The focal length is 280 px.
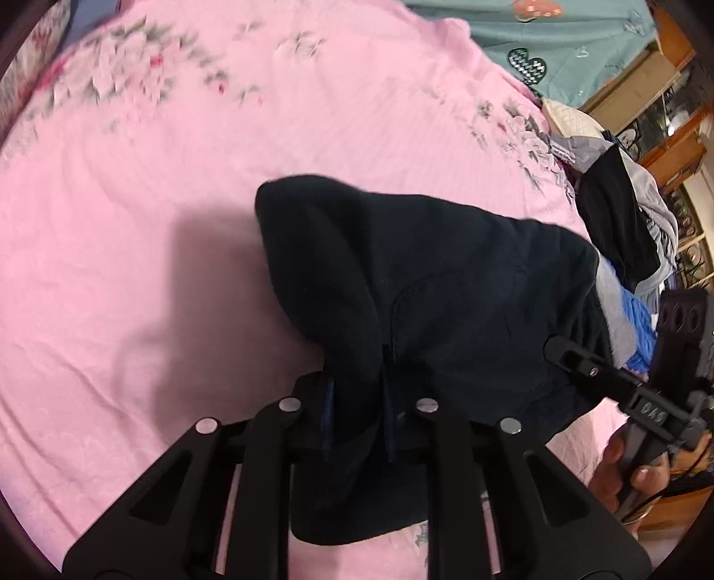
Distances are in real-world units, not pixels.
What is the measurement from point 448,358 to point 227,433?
10.2 centimetres

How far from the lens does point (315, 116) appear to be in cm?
19.7

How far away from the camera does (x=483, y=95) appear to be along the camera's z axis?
32.9 cm

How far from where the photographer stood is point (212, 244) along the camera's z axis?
5.57 inches

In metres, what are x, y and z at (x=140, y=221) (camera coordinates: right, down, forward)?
(-0.130, -0.038, 0.126)

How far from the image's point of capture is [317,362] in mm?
144

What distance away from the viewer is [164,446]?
98mm

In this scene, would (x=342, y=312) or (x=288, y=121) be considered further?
(x=288, y=121)

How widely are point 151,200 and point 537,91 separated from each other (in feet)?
2.71

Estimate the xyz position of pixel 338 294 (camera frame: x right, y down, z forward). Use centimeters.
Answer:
(-0.7, 0.4, 10.4)

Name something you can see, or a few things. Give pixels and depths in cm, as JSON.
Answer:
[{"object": "pink bed sheet", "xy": [134, 223], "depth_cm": 12.4}]

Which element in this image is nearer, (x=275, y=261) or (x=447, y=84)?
(x=275, y=261)

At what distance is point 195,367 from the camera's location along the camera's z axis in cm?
11.9

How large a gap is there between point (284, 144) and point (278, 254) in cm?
11.2

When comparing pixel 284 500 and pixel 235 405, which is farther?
pixel 235 405

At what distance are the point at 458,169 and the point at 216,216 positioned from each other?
8.82 inches

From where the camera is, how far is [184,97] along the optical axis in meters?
0.15

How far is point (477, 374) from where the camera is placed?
131 millimetres
